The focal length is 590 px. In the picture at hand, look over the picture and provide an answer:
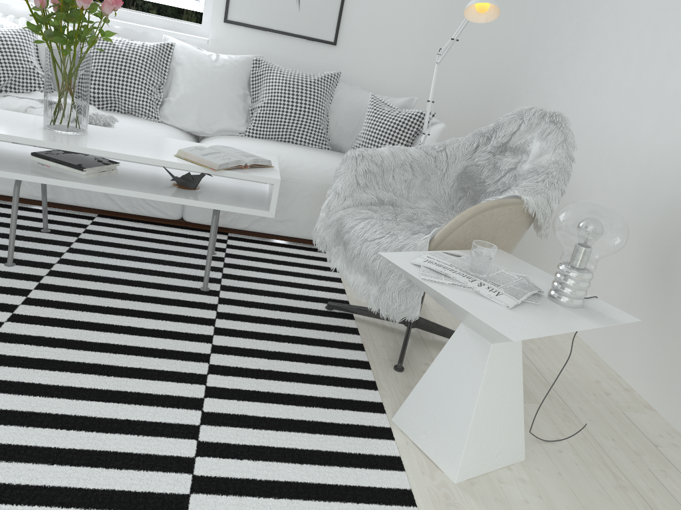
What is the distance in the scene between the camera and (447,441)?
1.63 metres

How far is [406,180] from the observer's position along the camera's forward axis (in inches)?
95.9

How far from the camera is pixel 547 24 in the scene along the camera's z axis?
3.47 metres

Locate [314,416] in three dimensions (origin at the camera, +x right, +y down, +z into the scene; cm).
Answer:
(-8, 48, 176)

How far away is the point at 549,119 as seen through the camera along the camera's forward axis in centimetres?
230

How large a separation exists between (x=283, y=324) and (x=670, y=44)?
194 centimetres

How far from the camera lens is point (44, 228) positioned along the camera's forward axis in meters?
2.66

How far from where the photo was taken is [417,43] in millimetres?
3889

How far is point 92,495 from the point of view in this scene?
1313 mm

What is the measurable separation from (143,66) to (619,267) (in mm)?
2634

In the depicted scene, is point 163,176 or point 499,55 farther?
point 499,55

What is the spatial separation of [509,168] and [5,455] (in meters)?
1.91

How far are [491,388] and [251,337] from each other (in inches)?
35.4

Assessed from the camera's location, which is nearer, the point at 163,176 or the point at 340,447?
the point at 340,447

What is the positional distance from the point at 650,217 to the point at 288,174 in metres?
1.66

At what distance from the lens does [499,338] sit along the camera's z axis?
4.56 ft

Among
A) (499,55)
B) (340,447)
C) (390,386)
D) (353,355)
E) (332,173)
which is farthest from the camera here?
(499,55)

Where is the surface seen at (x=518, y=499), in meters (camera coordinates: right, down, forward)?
(0.48, 0.66, 1.59)

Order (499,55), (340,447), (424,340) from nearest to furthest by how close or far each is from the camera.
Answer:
(340,447) → (424,340) → (499,55)

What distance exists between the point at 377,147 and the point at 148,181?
4.32 feet

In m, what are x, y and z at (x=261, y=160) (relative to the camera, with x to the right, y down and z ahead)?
(-0.32, -0.39, 2.40)

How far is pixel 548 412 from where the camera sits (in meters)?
2.05

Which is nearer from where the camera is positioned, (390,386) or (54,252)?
(390,386)
